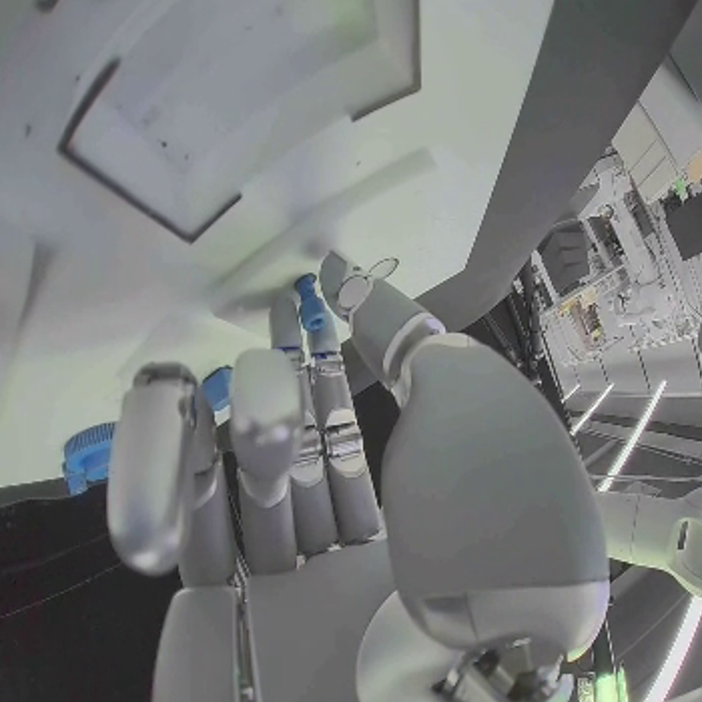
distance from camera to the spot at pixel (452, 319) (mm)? That's 461 mm.
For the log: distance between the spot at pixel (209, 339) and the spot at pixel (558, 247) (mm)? About 2086 mm, straight-line.
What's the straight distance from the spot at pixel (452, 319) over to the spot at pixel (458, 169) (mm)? Estimated: 366 mm.
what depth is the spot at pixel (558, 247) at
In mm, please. 1483 mm from the camera.
